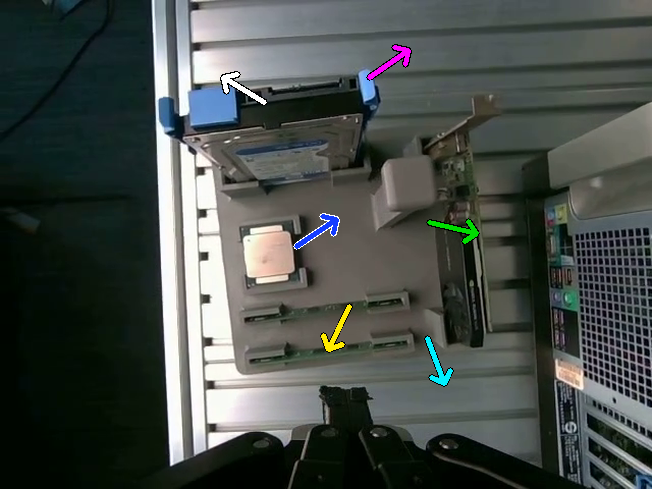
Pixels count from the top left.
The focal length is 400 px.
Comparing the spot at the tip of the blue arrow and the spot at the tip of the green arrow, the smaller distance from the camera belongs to the spot at the tip of the green arrow.
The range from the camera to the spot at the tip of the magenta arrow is 376 millimetres.
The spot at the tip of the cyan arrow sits 362 millimetres from the camera.
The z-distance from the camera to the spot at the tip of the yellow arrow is 350 millimetres.
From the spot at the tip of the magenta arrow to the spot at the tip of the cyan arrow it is 311 millimetres.
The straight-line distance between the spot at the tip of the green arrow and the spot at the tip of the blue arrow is 125 millimetres.
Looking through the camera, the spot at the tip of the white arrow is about 381 millimetres away.
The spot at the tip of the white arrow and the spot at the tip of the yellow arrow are 272 millimetres apart.
